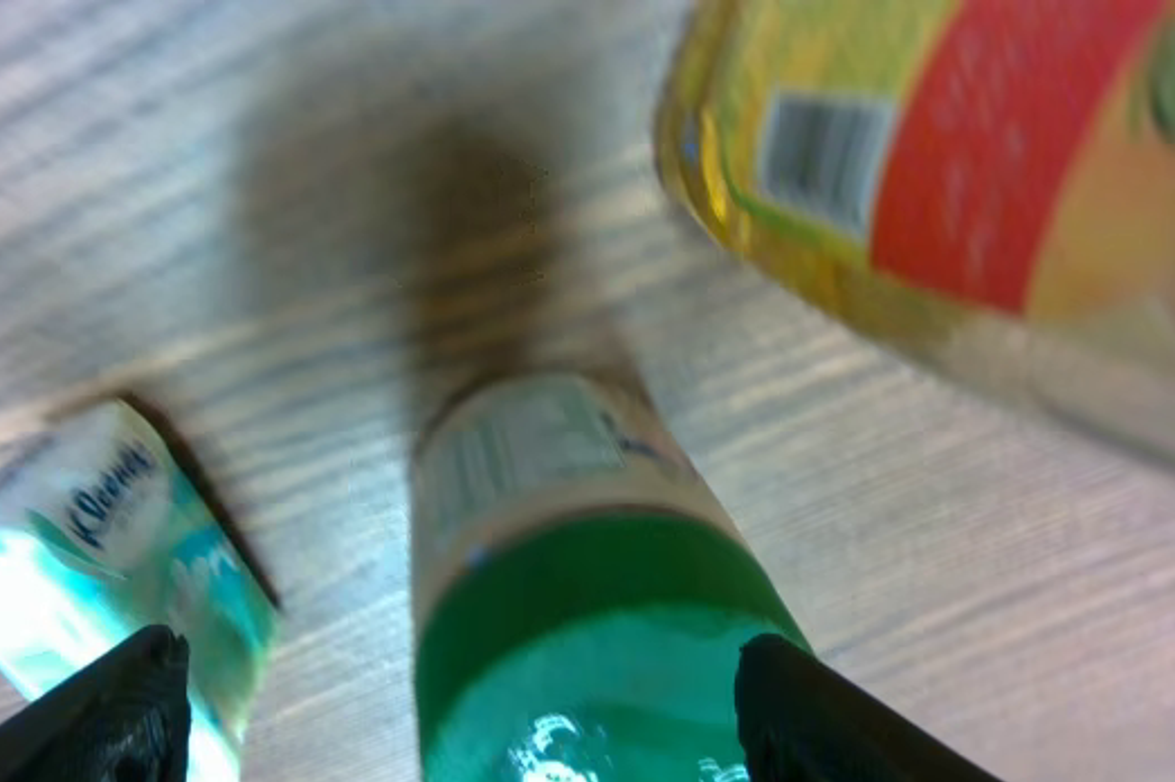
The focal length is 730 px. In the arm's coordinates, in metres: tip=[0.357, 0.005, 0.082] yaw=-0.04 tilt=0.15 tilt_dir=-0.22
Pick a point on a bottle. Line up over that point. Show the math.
Bottle: at (594, 596)
Going straight down, the gripper lands at: (433, 386)
Error right in the picture ≈ 0.018 m
Error up in the picture ≈ 0.001 m
Picture right, in the arm's axes = (cos(yaw), sin(yaw)) = (cos(-0.04), sin(-0.04)) = (0.999, -0.040)
Picture up, in the arm's axes = (-sin(yaw), cos(yaw)) = (0.040, 0.999)
Move = error right × picture right + error up × picture up = 0.018 × (0.999, -0.040) + 0.001 × (0.040, 0.999) = (0.018, 0.000) m
Target = tip + move = (0.357, 0.005) + (0.018, 0.000) = (0.375, 0.005) m
Length of the move = √(0.018² + 0.000²) = 0.018 m
Already lined up (within 0.02 m)? 0.018 < 0.02, so yes
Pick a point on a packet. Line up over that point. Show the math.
Packet: at (84, 551)
Going straight down, the gripper lands at: (433, 386)
Error right in the picture ≈ -0.066 m
Error up in the picture ≈ -0.009 m
Picture right, in the arm's axes = (cos(yaw), sin(yaw)) = (cos(-0.04), sin(-0.04)) = (0.999, -0.040)
Picture up, in the arm's axes = (-sin(yaw), cos(yaw)) = (0.040, 0.999)
Move = error right × picture right + error up × picture up = -0.066 × (0.999, -0.040) + (-0.009) × (0.040, 0.999) = (-0.066, -0.006) m
Target = tip + move = (0.357, 0.005) + (-0.066, -0.006) = (0.291, -0.001) m
Length of the move = √((-0.066)² + (-0.006)²) = 0.066 m
Already lined up (within 0.02 m)? 0.066 ≥ 0.02, so no
